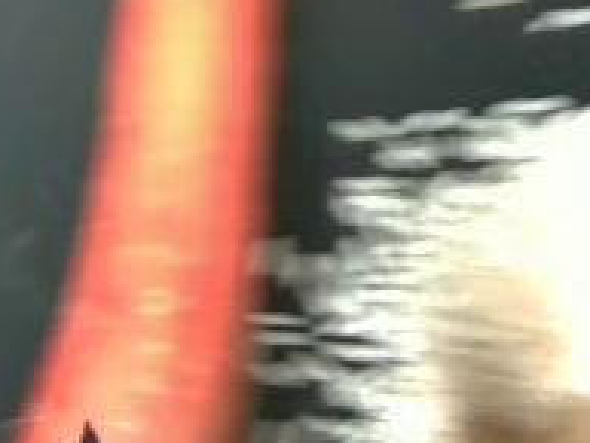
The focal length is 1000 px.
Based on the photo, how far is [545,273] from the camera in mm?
162

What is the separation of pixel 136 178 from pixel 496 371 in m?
0.066

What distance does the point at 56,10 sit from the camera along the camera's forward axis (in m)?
0.153

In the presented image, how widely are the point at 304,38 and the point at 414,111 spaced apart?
21 mm

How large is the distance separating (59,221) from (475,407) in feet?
0.241

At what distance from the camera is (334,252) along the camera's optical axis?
0.534 ft

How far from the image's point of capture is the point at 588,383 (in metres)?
0.159

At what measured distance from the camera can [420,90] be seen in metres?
0.157

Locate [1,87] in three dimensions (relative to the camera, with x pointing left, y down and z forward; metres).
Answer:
(0.043, -0.020, 0.155)

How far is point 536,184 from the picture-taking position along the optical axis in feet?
0.525

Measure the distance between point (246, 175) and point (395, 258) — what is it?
0.092 ft

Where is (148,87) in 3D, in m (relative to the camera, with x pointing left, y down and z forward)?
(0.022, -0.020, 0.153)

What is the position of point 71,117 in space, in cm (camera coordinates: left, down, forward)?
(3.3, -1.6, 15.7)

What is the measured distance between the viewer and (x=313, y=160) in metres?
0.159

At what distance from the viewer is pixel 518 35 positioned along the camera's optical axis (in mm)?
155

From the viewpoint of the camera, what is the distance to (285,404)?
6.64 inches

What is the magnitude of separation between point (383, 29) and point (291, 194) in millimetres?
30

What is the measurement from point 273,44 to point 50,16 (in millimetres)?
33
